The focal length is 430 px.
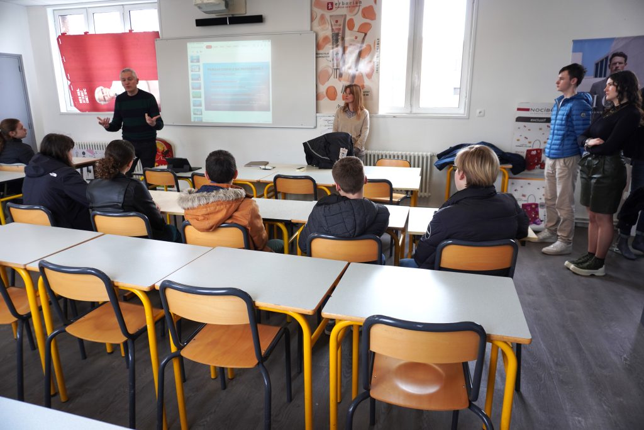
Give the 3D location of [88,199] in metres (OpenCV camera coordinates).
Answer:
(-1.54, -0.10, 2.83)

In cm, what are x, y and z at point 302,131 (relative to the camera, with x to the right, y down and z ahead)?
(-27, -113, 584)

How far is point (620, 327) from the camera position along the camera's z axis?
2.77 m

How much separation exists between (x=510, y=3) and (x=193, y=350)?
16.1 ft

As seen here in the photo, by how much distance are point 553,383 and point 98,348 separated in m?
2.52

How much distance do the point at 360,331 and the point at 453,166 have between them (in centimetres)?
313

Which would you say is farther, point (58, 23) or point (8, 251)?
point (58, 23)

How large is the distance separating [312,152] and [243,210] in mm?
2272

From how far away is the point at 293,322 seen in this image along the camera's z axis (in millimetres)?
2771

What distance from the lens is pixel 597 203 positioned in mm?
3432

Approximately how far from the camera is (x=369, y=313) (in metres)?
1.52

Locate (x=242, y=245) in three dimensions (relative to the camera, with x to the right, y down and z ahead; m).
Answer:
(-0.44, 0.17, 2.38)

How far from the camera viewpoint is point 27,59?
268 inches

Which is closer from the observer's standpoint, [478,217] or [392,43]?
[478,217]

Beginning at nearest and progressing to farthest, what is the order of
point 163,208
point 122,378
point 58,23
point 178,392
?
point 178,392
point 122,378
point 163,208
point 58,23

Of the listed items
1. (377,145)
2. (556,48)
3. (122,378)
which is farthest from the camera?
(377,145)

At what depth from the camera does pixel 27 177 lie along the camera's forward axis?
9.62ft

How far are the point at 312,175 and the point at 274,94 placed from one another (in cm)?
210

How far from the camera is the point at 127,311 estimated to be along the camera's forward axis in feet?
6.89

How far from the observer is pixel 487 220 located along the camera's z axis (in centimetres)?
206

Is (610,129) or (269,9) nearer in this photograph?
(610,129)

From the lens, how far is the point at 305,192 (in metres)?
3.79

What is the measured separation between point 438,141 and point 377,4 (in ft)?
5.90
